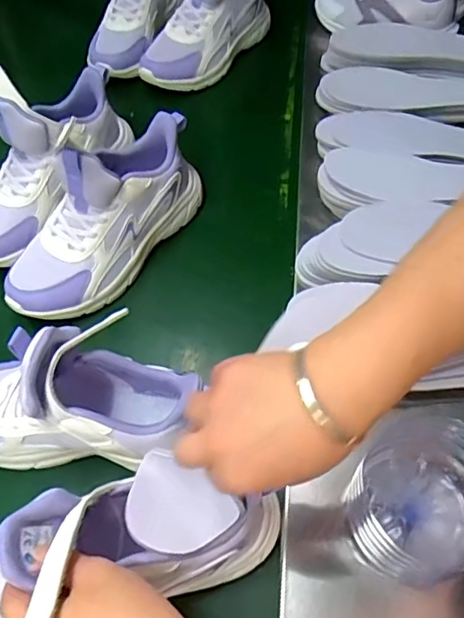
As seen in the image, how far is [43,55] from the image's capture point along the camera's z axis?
1030 mm

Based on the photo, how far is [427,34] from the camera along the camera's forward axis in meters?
0.707

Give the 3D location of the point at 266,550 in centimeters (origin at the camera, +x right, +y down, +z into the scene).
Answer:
(2.7, 19.0, 41.9)

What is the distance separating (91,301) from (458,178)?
417 millimetres

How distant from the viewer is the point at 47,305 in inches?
21.43

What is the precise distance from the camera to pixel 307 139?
2.209 ft

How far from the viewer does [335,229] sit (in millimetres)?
531

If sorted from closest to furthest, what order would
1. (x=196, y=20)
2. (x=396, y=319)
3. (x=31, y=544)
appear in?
(x=396, y=319), (x=31, y=544), (x=196, y=20)

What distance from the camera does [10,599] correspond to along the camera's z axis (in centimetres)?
31.8

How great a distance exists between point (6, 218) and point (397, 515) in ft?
1.597

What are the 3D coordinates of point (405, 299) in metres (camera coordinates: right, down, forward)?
(0.091, -0.005, 0.276)

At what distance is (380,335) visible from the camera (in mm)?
273

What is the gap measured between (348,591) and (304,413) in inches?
14.10

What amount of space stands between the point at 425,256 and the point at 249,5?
667mm

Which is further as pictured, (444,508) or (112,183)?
(112,183)

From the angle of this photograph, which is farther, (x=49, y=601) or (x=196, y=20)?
(x=196, y=20)

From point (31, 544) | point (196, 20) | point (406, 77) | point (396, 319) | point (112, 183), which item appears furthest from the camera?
point (196, 20)

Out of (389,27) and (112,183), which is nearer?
(112,183)

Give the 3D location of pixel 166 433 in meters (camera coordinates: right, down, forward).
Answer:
(-0.049, 0.094, 0.405)

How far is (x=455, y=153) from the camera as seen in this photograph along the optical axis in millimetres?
593

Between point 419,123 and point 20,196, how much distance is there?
46.8cm

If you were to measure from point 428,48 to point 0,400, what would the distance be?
26.20 inches

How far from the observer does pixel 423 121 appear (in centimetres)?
63.5
